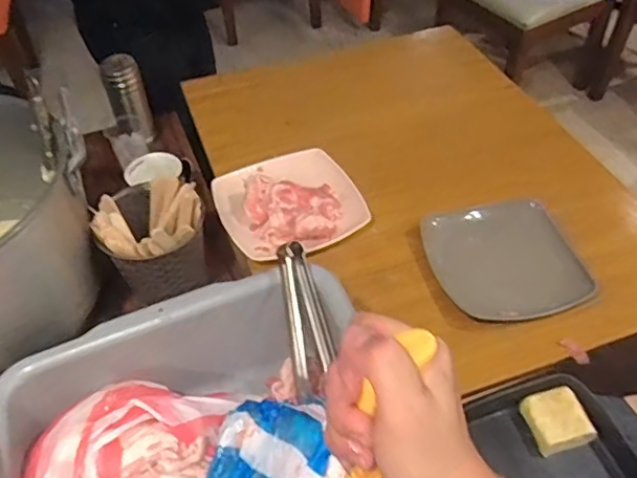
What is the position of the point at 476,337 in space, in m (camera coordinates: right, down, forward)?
(0.207, 0.128, 0.782)

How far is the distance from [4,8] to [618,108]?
2.356 meters

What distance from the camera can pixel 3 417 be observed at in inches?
22.40

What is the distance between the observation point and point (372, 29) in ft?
8.573

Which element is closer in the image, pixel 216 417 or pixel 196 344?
pixel 216 417

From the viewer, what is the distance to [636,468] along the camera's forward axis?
2.037 feet

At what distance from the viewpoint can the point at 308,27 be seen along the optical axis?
2.652 m

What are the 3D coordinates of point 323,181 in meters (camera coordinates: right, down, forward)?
(0.007, -0.091, 0.947)

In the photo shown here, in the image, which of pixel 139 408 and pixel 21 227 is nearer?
pixel 139 408

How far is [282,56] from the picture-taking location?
2697 millimetres

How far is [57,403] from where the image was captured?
0.616m

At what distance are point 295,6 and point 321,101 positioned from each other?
5.755ft

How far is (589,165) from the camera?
1.007m

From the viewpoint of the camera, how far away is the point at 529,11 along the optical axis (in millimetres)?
1847

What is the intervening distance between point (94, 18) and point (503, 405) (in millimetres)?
1050

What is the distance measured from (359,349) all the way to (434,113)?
87.1 cm

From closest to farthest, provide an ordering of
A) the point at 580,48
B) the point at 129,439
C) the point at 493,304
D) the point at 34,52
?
the point at 129,439, the point at 493,304, the point at 580,48, the point at 34,52

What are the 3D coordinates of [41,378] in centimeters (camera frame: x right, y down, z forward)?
(-28.0, 14.1, 59.6)

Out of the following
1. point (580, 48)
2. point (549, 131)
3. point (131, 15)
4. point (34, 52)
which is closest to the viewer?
point (549, 131)

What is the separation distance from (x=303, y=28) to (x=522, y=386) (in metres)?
2.281

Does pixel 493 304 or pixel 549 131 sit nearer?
pixel 493 304

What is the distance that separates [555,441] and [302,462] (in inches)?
12.50

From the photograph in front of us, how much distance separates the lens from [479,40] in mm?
2365
